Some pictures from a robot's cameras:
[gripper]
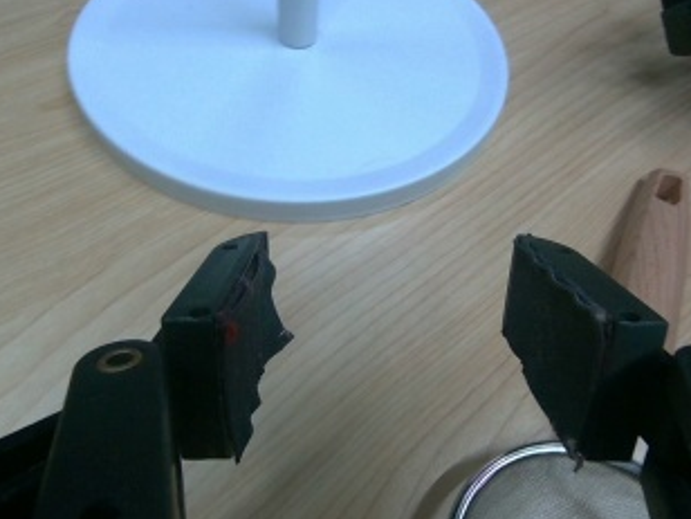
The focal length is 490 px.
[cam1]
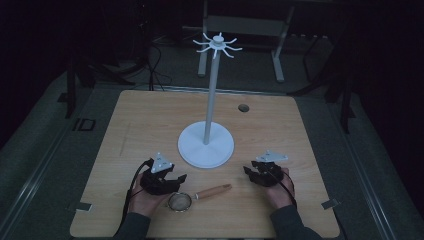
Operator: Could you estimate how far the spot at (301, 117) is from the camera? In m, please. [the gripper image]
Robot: 0.212
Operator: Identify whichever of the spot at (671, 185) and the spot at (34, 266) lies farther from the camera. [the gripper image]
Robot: spot at (671, 185)
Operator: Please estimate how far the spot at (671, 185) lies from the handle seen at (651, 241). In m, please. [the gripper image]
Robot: 0.043
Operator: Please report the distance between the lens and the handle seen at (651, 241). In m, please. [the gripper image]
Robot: 0.186
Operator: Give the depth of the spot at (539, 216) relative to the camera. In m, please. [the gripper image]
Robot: 0.207
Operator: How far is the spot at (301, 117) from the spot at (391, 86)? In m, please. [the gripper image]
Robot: 0.048
